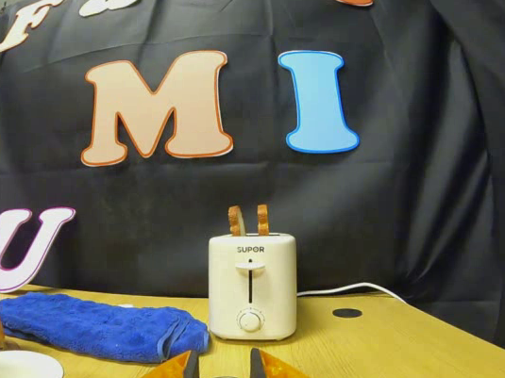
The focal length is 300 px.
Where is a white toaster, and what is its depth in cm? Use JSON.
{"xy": [250, 259], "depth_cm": 40.6}
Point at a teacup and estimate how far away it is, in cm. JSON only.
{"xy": [15, 377], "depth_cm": 18.0}
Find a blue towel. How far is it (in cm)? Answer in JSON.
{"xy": [128, 335], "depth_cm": 37.2}
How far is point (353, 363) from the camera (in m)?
0.31
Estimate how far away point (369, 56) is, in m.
0.61
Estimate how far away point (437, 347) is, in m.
0.31
